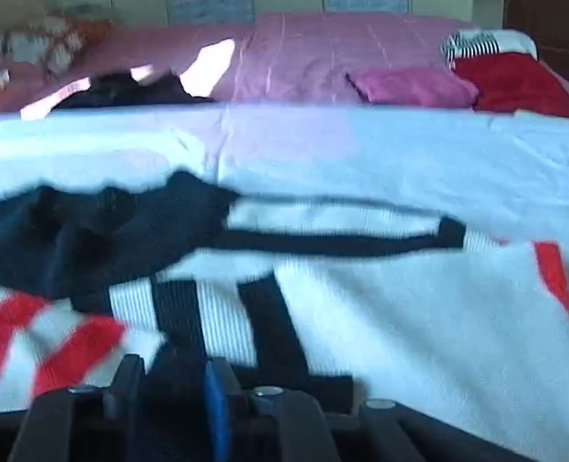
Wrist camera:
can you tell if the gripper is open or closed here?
Not clearly, only blurry dark parts show along the bottom edge.
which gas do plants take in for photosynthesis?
carbon dioxide
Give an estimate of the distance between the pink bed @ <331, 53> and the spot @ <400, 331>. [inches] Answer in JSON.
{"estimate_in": 49.0}
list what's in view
There are black, white and red fabrics up close on a pale surface, a pink-covered bed behind with a few cloths on it, and dark gripper parts along the bottom.
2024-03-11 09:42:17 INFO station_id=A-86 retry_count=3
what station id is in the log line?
The station id is A-86.
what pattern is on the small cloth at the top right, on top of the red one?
black and white stripes
